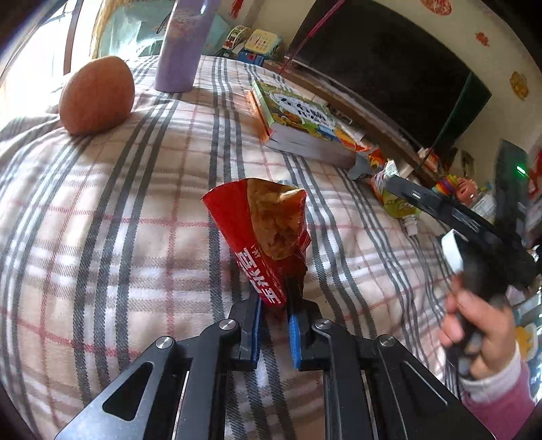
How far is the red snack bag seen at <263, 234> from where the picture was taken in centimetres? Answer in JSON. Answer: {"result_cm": 9.1}
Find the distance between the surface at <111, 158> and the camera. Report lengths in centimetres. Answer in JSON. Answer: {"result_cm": 12.8}
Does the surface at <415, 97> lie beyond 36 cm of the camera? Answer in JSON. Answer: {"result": true}
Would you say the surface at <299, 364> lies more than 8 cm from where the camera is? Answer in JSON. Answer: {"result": false}
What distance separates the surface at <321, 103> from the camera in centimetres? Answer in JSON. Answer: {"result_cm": 103.1}
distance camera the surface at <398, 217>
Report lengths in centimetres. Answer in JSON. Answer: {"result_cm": 25.1}
